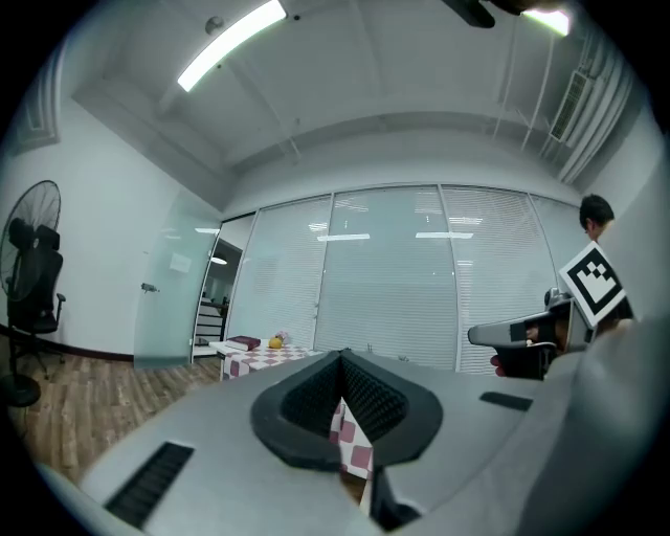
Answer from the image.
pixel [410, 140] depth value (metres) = 1.547
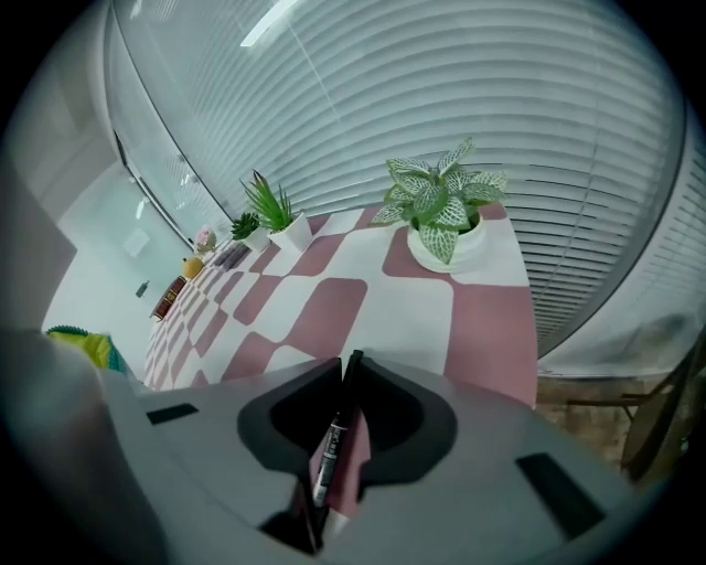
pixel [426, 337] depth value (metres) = 0.106
